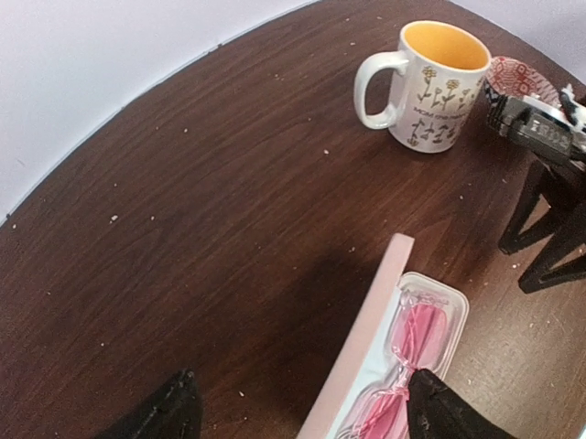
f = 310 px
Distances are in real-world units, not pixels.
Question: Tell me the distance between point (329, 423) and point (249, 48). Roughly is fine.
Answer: The distance from point (329, 423) to point (249, 48) is 49 cm.

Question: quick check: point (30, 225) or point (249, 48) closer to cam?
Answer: Of point (30, 225) and point (249, 48), the camera is closer to point (30, 225).

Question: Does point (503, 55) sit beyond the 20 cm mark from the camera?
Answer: Yes.

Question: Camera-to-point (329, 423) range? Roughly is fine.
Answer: In this image, the depth of point (329, 423) is roughly 15 cm.

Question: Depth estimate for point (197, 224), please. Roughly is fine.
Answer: Measured from the camera, point (197, 224) is 30 cm away.

